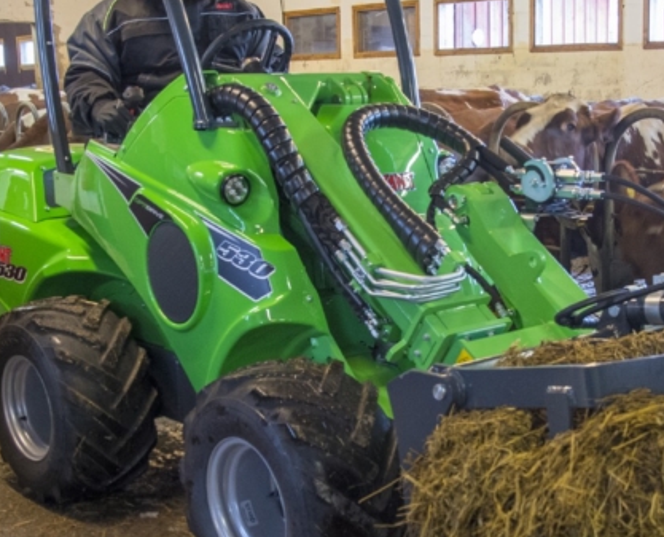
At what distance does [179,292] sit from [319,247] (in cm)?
49

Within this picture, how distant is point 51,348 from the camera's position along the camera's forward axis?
13.1 feet

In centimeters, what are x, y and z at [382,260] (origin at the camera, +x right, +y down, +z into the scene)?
(15, -2, 328)

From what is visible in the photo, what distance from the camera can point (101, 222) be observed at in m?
4.12

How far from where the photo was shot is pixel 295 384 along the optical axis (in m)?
3.04

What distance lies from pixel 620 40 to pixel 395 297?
42.4 feet

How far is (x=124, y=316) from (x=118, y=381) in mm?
367

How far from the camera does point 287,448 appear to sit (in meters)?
2.90

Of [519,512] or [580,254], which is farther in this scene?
[580,254]

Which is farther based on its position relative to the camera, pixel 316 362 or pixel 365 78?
pixel 365 78

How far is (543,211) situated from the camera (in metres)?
3.67

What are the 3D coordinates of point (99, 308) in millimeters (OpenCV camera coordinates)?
(-834, 145, 4150)

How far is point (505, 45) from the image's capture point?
666 inches

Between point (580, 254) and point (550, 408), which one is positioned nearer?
point (550, 408)

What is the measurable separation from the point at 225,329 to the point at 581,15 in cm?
1349

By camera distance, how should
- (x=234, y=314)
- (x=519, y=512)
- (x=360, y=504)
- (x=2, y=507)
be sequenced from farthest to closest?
(x=2, y=507) > (x=234, y=314) > (x=360, y=504) > (x=519, y=512)

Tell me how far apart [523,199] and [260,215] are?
100cm

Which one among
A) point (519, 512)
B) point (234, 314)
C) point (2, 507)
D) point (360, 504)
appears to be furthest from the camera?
point (2, 507)

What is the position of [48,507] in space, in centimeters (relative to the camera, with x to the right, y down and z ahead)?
(-108, 92, 442)

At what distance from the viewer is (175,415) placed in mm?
4146

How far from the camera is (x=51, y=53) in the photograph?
4348mm

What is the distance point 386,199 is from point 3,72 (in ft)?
74.6

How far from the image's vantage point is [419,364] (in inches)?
125
